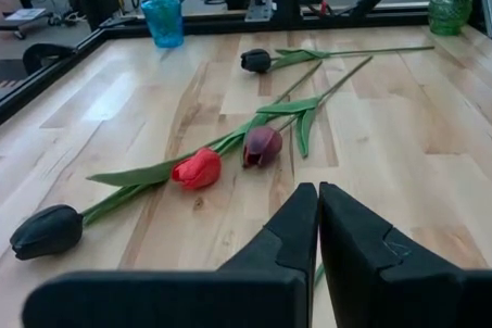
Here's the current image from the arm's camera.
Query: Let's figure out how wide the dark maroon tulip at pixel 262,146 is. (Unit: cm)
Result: 3.8
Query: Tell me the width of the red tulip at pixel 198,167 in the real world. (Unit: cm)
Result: 3.1
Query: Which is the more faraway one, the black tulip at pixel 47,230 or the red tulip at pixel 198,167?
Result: red tulip
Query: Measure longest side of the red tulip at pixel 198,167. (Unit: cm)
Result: 4.4
